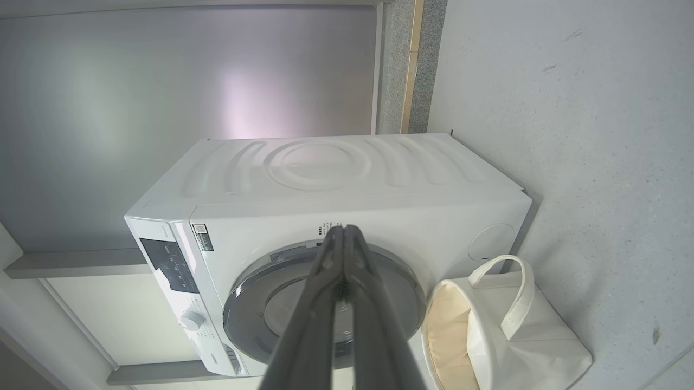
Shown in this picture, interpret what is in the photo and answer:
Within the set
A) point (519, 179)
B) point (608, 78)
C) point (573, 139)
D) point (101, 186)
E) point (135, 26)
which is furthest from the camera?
point (101, 186)

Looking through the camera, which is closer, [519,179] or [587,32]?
[587,32]

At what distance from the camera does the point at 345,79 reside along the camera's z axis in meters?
1.23

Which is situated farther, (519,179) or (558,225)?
(519,179)

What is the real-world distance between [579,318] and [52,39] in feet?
6.26

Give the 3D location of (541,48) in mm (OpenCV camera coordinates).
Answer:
(414, -301, 543)

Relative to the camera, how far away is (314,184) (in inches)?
23.18

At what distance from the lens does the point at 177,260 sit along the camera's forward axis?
54.9 centimetres

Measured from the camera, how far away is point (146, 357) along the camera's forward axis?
1.92 meters

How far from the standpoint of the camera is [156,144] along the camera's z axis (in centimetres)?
125.8

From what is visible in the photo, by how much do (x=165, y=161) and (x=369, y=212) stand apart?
1.23 meters

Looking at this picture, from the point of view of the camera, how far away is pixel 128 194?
4.439 feet

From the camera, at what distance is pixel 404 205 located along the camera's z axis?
52.8 cm

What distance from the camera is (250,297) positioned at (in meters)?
0.56

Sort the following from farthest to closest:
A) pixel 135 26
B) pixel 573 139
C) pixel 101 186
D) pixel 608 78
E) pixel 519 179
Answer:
pixel 101 186 > pixel 135 26 > pixel 519 179 > pixel 573 139 > pixel 608 78

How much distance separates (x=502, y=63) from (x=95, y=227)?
198.7 cm

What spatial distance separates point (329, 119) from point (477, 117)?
2.364ft

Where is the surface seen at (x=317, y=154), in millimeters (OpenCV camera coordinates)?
(-72, -103, 718)

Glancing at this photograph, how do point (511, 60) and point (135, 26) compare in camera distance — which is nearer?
point (511, 60)

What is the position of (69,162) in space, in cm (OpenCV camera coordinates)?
(-131.8, -14.4, 123.9)

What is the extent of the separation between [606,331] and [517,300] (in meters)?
0.17

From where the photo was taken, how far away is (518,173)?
2.035 ft

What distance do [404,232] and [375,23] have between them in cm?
100.5
